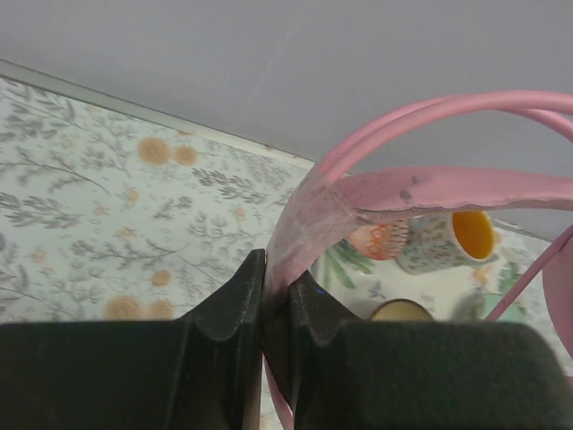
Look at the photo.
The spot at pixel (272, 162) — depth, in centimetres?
I'd estimate 52.2 cm.
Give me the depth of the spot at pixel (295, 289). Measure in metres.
Roughly 0.101 m.
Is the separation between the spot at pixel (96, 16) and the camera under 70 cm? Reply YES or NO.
YES
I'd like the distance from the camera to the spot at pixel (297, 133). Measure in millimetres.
Its depth is about 507 mm.
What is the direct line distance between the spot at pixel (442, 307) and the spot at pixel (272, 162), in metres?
Around 0.367 m, point to point.
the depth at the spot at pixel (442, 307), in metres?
It's roughly 0.578 m from the lens.
